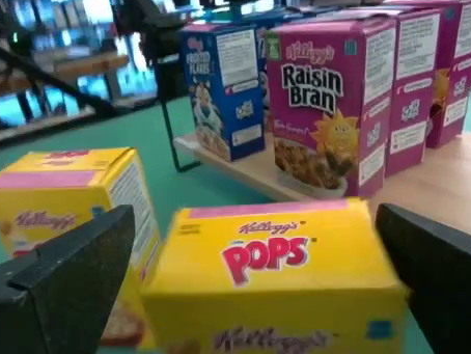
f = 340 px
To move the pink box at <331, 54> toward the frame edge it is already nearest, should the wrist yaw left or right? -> Left
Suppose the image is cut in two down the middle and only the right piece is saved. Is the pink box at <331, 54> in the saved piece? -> Yes
